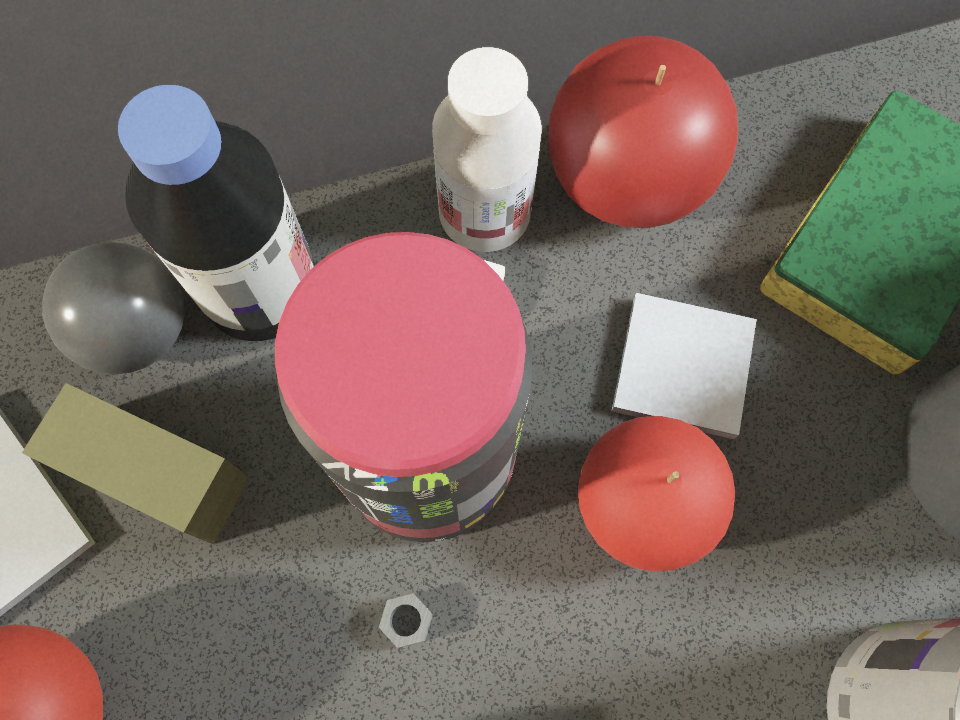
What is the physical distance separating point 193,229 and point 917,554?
0.324 m

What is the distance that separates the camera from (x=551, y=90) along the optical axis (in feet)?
2.888

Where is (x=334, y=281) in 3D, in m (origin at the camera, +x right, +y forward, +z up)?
(-0.042, 0.257, 0.022)

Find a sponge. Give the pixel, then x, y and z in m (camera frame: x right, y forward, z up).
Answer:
(882, 240), at (0.179, 0.400, 0.053)

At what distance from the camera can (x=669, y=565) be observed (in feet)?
1.139

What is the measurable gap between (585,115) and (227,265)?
6.23 inches

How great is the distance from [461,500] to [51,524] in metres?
0.195

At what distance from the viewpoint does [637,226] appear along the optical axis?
0.404 meters

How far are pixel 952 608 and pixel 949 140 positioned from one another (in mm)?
210

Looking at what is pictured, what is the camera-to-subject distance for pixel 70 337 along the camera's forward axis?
14.33 inches

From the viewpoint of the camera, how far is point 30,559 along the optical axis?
0.376 metres

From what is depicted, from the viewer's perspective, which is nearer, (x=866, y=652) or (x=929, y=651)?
(x=929, y=651)

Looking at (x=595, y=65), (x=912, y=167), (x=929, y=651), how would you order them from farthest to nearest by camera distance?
(x=912, y=167) > (x=595, y=65) > (x=929, y=651)

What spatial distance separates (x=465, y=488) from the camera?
280 millimetres

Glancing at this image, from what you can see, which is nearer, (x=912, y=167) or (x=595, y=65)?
(x=595, y=65)

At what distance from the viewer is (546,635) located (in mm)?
374

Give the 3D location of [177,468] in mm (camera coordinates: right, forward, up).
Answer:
(-119, 352, -43)

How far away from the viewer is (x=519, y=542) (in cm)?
38.6

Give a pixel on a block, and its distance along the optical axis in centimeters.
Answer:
(138, 463), 35.3 centimeters
